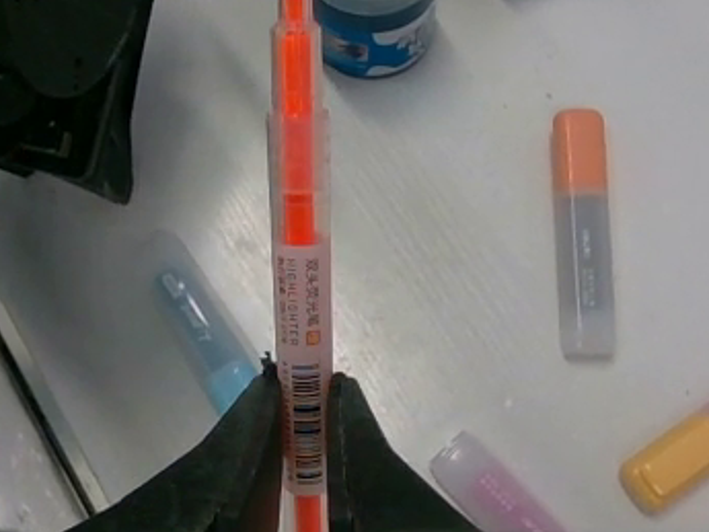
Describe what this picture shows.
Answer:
A gripper holds an orange highlighter over a pale surface where other highlighters in several colours are lying.
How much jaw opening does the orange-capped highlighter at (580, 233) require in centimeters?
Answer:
2.4 centimeters
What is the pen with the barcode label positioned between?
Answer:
It is between the two dark gripper fingers.
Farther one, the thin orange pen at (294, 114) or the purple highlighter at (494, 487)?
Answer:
The purple highlighter
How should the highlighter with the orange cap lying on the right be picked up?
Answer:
Grip it gently across its sides, near the middle.
